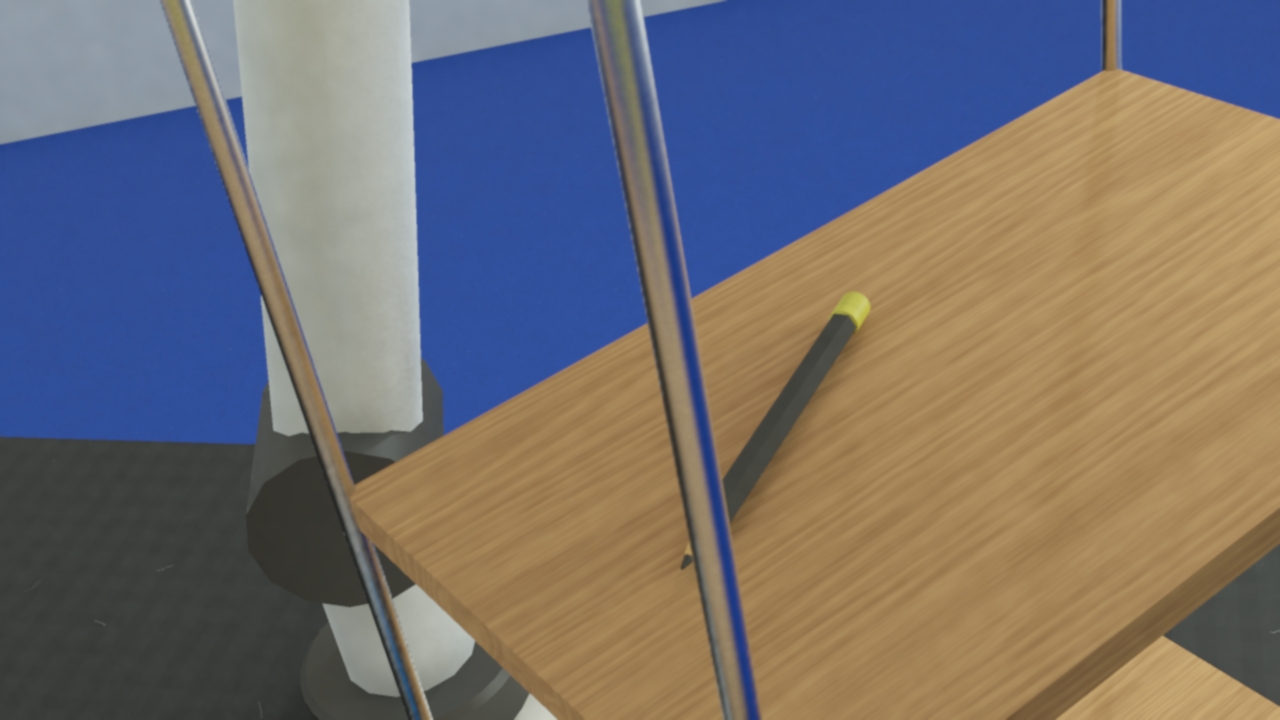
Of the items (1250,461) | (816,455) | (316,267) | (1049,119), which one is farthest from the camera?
(316,267)

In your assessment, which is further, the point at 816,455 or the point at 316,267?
the point at 316,267

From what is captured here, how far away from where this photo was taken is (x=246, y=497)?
3.584 feet

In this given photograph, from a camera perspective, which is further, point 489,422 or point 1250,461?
point 489,422

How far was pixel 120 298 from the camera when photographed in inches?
115.14

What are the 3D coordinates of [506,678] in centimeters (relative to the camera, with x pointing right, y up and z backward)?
(-7.1, -16.9, -86.7)

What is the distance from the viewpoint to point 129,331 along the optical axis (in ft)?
9.262

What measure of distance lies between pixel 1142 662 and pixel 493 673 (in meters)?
0.334

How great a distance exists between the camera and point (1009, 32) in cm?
322.9

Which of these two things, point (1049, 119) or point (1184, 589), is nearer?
point (1184, 589)

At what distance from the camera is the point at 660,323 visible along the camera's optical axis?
0.284 m

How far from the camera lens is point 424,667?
33.75 inches

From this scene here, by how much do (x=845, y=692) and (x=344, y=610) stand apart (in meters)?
0.458

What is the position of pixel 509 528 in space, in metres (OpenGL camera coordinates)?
(-0.040, -0.052, -0.504)

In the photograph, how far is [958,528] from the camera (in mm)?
472

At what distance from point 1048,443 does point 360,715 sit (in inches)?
18.85

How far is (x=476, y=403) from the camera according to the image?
8.127ft

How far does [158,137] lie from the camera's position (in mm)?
3476

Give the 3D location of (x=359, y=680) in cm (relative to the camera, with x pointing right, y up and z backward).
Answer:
(-14.9, -17.0, -87.1)

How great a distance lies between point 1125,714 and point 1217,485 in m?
0.368

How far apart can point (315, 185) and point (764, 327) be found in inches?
9.01

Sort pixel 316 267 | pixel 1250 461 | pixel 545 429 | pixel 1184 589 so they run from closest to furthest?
pixel 1184 589, pixel 1250 461, pixel 545 429, pixel 316 267

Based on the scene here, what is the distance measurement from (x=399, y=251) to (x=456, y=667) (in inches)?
9.97
